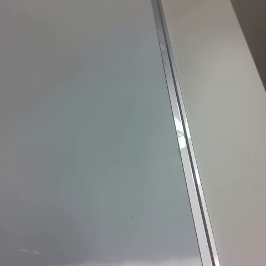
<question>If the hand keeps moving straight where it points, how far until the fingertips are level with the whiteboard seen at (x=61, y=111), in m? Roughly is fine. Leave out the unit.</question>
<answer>0.37</answer>
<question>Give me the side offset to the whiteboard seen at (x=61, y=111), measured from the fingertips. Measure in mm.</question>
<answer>left 89</answer>
